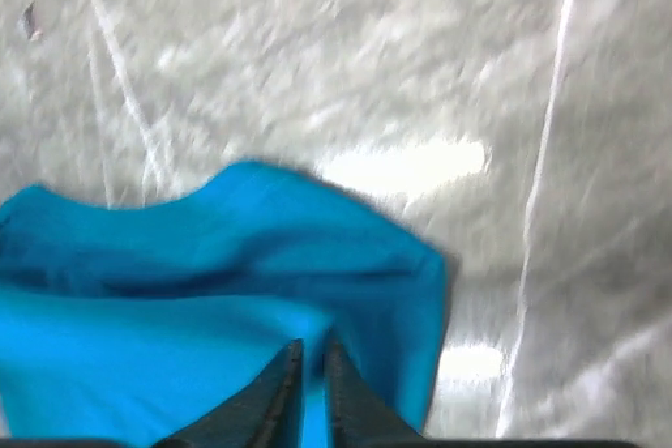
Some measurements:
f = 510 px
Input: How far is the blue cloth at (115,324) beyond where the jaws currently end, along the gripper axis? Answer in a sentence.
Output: The blue cloth is 3.9 centimetres ahead.
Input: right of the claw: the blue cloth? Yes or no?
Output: no
